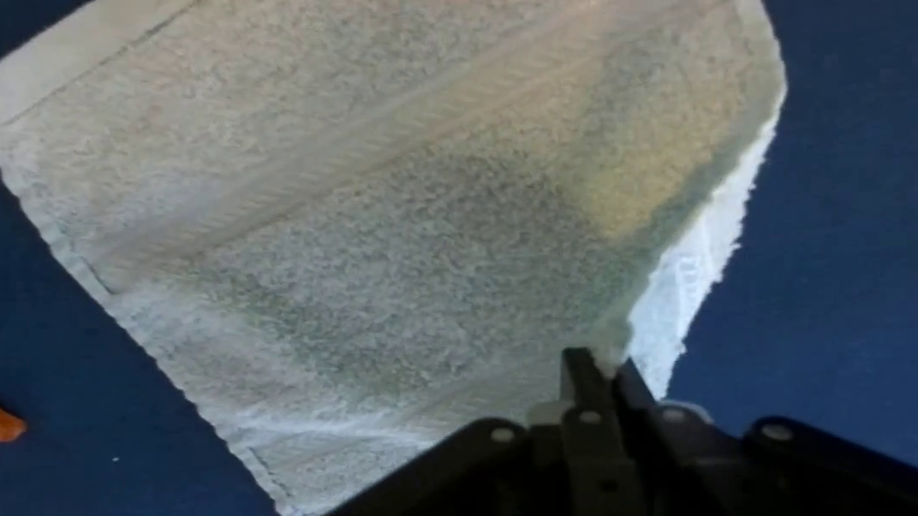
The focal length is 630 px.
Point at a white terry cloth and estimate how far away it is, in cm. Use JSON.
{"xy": [373, 195], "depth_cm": 20.5}
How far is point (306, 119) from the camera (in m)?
0.198
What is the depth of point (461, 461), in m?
0.111
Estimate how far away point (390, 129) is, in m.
0.197
